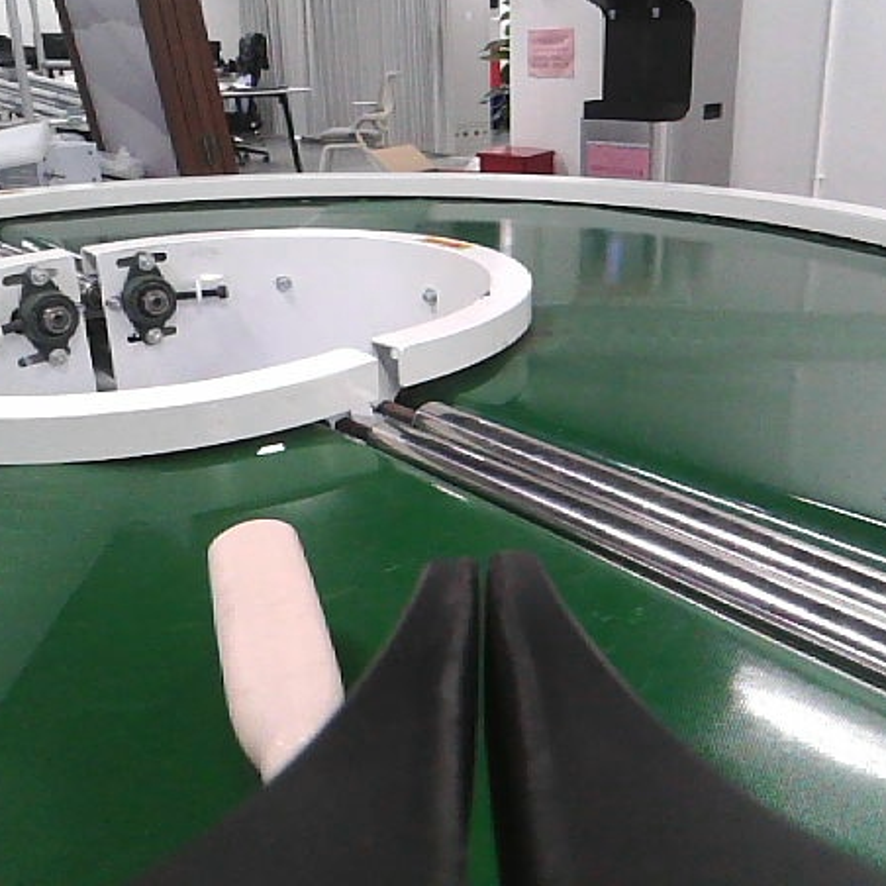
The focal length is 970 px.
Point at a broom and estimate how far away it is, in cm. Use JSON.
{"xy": [275, 641], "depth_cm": 34.2}
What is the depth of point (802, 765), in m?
0.357
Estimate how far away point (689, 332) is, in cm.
88.8
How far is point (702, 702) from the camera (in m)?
0.391
